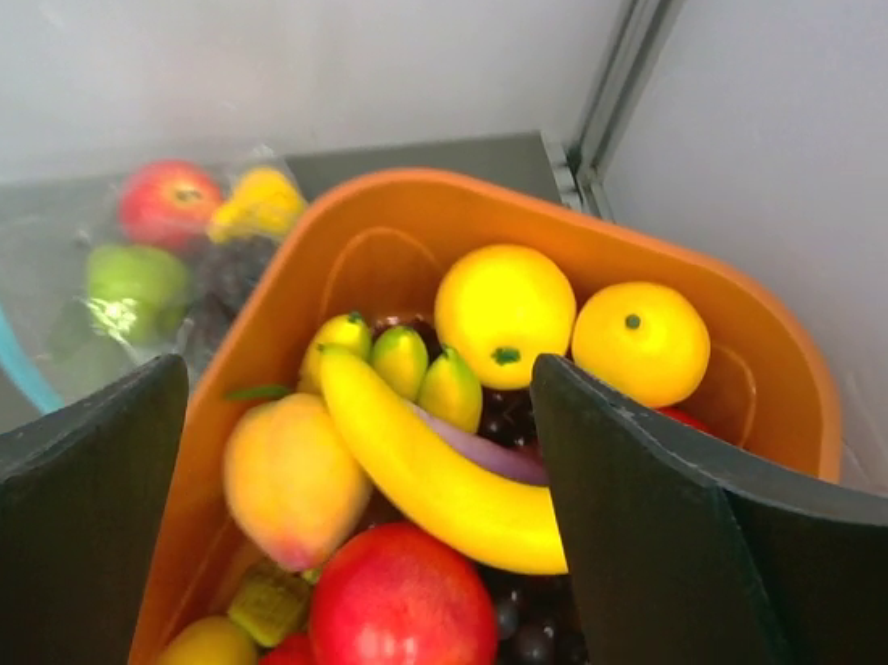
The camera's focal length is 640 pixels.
Operator: fingertips to the bag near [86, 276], forward component along the tool axis only?
Robot: about 0.207 metres
Operator: which way to nudge the arm for the bag, left or right
Robot: left
Operator: Quick one: is the yellow banana near [397, 351] leftward of the tool tip?
Robot: no
Operator: How far does the arm still need to advance before the fingertips are even with the yellow banana near [397, 351]?
Robot: about 0.098 metres
